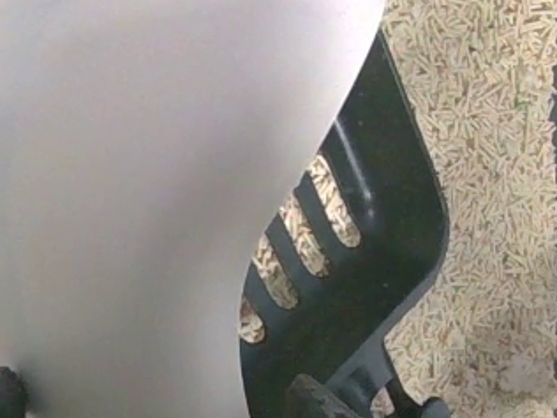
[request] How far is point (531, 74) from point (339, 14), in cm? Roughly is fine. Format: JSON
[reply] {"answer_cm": 21}
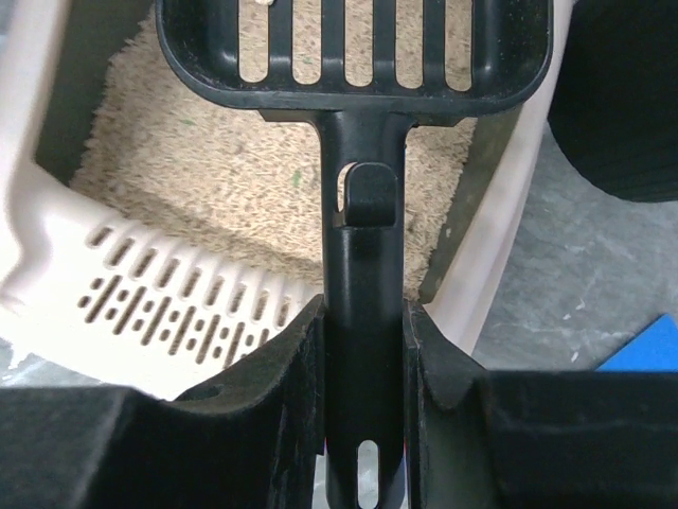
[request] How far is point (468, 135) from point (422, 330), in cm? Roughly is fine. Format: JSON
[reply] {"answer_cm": 25}
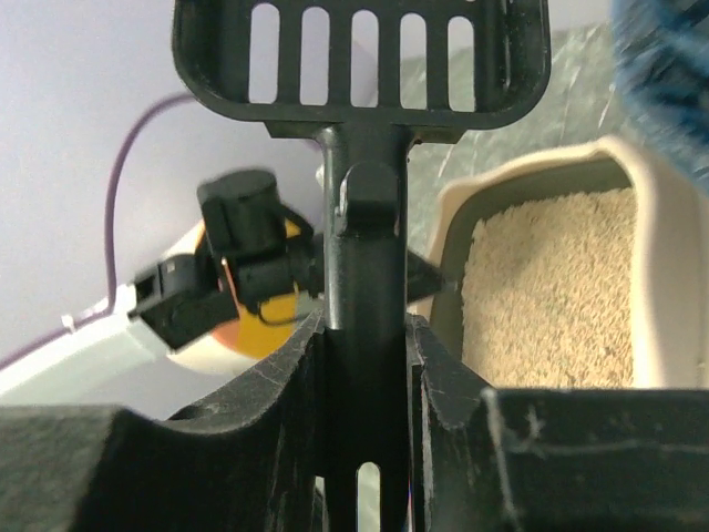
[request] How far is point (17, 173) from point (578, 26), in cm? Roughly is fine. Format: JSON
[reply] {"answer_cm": 78}
